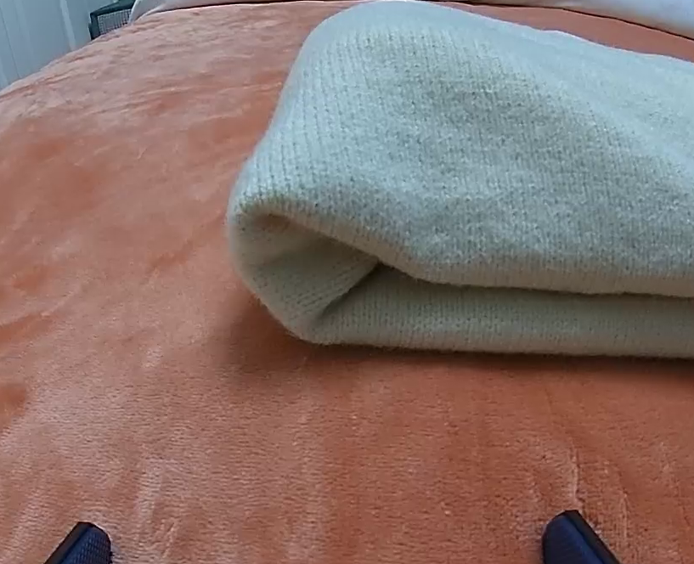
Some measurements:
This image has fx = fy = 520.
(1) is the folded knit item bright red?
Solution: no, it's a pale cream color
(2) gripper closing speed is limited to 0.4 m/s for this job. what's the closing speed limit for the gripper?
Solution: 0.4 m/s
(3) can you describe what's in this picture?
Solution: a folded, pale knitted item lies on a fuzzy orange cover, with two dark gripper tips showing at the bottom edge.
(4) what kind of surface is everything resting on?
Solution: it's a soft, plush orange cover, like a blanket on a bed.
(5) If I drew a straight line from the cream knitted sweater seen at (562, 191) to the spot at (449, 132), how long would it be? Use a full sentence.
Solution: The spot at (449, 132) lies at a distance from the cream knitted sweater seen at (562, 191) of about 3.3 centimeters.
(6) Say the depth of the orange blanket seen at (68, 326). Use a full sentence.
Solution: From the look of it, the orange blanket seen at (68, 326) is 15.0 centimeters from the camera.
